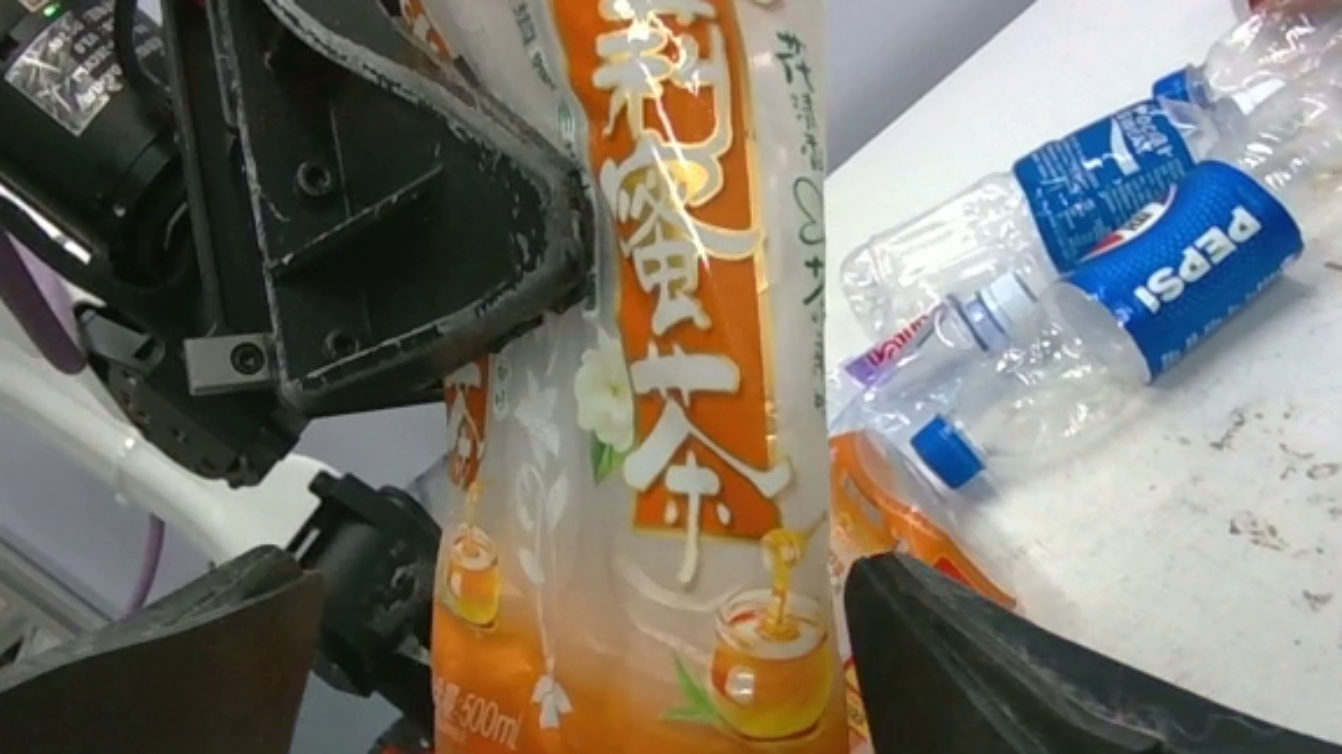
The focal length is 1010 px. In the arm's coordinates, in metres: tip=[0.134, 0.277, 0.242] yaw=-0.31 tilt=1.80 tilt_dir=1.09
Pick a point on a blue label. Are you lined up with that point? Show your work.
Blue label: pixel (1198, 254)
Going straight down, the gripper lands at: (579, 569)
Gap right in the picture ≈ 0.162 m
Gap up in the picture ≈ 0.262 m
Picture right, in the arm's axes = (cos(yaw), sin(yaw)) = (cos(-0.31), sin(-0.31)) = (0.952, -0.305)
Picture up, in the arm's axes = (-sin(yaw), cos(yaw)) = (0.305, 0.952)
Move = gap right × picture right + gap up × picture up = 0.162 × (0.952, -0.305) + 0.262 × (0.305, 0.952) = (0.234, 0.200) m
New position = tip + move = (0.134, 0.277) + (0.234, 0.200) = (0.368, 0.477) m
Distance to move = √(0.234² + 0.200²) = 0.308 m
Lined up (within 0.02 m)? 0.308 ≥ 0.02, so no
